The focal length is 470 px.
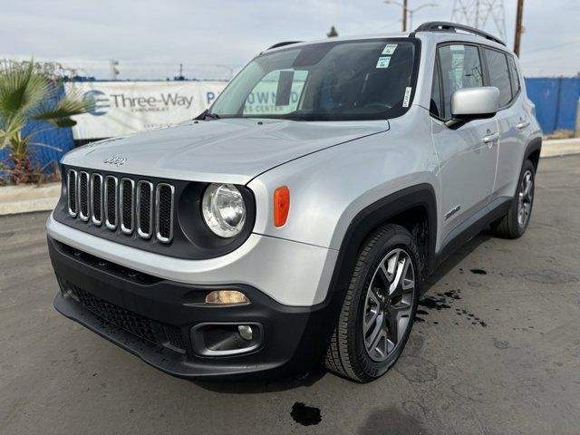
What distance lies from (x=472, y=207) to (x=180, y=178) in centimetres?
238

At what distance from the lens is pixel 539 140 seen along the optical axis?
5008mm

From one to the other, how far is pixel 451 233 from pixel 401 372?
3.55ft

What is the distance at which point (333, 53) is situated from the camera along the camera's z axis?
11.0 feet

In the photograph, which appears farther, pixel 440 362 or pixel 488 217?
pixel 488 217

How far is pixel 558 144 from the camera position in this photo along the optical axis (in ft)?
49.0

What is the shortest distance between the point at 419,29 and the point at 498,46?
1.54m

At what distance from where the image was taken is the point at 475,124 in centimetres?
332

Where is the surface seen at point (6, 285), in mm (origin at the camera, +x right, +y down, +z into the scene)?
(-2487, 593, 4141)

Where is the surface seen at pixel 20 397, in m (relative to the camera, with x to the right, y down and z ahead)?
(-1.44, 0.96, 2.52)

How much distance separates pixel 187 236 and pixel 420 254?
1.56m

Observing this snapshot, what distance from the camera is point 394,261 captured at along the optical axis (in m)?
2.51

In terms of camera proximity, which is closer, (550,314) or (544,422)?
(544,422)

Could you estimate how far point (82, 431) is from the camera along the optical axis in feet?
7.32

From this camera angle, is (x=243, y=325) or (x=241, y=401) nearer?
(x=243, y=325)

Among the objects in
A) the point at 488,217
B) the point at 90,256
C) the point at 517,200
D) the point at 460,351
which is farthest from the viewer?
the point at 517,200

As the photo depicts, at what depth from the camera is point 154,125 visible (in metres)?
11.9

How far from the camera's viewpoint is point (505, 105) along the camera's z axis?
4.11m

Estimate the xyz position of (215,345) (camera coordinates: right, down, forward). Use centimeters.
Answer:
(-32, 55, 203)

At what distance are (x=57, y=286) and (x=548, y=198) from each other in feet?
22.4

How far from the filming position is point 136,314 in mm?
2104

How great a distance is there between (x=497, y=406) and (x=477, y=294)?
1.41 m

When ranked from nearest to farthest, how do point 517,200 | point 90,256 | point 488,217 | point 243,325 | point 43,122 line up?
point 243,325 → point 90,256 → point 488,217 → point 517,200 → point 43,122
